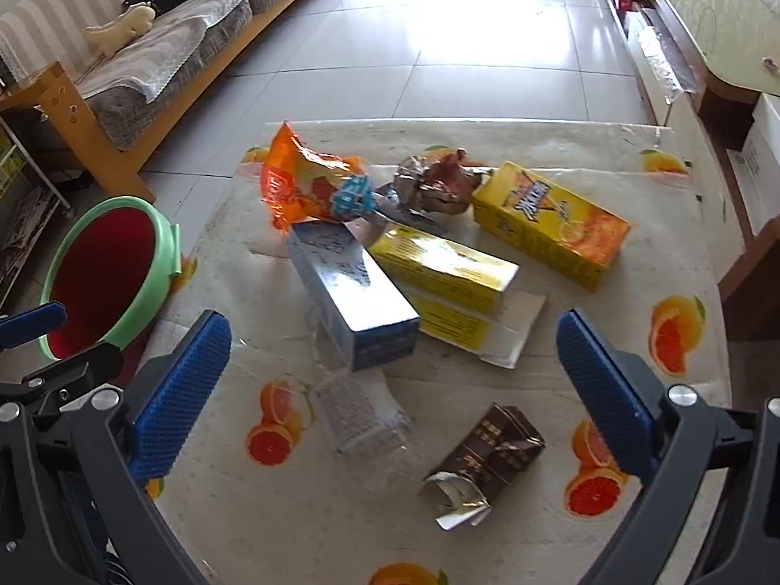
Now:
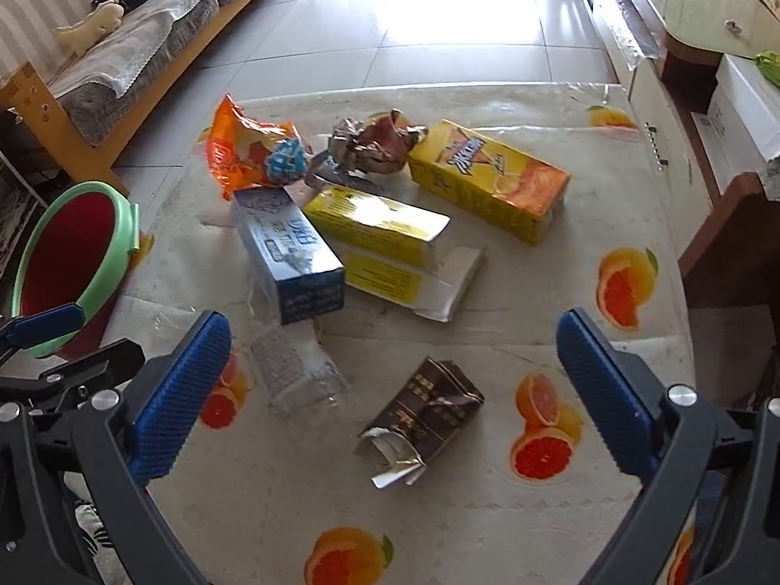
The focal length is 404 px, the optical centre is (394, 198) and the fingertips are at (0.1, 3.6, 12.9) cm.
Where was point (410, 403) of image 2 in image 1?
[477, 448]
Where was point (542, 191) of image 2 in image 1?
[606, 240]
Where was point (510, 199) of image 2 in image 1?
[575, 248]
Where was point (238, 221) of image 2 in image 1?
[297, 257]
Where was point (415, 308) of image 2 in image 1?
[481, 354]
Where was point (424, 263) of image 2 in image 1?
[493, 310]
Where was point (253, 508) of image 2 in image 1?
[306, 544]
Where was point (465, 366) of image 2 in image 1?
[528, 411]
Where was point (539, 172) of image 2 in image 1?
[601, 221]
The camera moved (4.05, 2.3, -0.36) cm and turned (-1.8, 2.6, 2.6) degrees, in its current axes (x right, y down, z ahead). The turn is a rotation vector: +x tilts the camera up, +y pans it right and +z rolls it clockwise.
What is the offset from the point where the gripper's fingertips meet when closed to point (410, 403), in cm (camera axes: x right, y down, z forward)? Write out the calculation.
In image 1: (477, 448)
Lens distortion: too large to triangulate
Depth by eye: about 22.7 cm
Right of the camera: about 1.0 cm
Down from the camera: about 12.7 cm
Offset = (right, down, depth) - fingertips = (1.0, 12.7, 22.7) - (0.1, 3.6, 12.9) = (0.9, 9.1, 9.8) cm
Between the fingers? no
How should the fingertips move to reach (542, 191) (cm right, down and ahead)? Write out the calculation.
In image 1: (606, 240)
Lens distortion: too large to triangulate
Depth by eye: about 29.8 cm
Right of the camera: about 11.5 cm
Down from the camera: about -0.6 cm
Offset = (right, down, depth) - fingertips = (11.5, -0.6, 29.8) - (0.1, 3.6, 12.9) = (11.4, -4.2, 16.9) cm
Between the fingers? no
